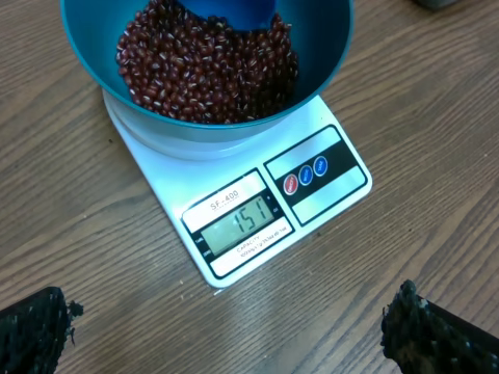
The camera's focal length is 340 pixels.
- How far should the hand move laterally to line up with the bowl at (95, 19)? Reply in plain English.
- 87 mm to the left to line up with the bowl at (95, 19).
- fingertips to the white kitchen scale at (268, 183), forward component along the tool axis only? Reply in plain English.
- Around 159 mm forward.
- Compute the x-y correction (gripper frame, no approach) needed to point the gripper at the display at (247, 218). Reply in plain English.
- To line the gripper up with the display at (247, 218) in its own frame, it should move 10 mm to the right and 57 mm down.
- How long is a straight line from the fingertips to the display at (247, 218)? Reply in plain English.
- Around 153 mm, I'd say.
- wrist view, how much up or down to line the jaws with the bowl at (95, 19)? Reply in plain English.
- 75 mm up in the tool frame.
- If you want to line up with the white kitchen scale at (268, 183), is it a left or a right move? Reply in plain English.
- right
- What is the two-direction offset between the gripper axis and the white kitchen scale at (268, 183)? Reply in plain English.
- The sideways and vertical offset from the gripper's axis to the white kitchen scale at (268, 183) is 26 mm to the right and 36 mm down.
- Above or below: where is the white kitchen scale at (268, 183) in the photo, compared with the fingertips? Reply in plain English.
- The white kitchen scale at (268, 183) appears above the fingertips in the photo.
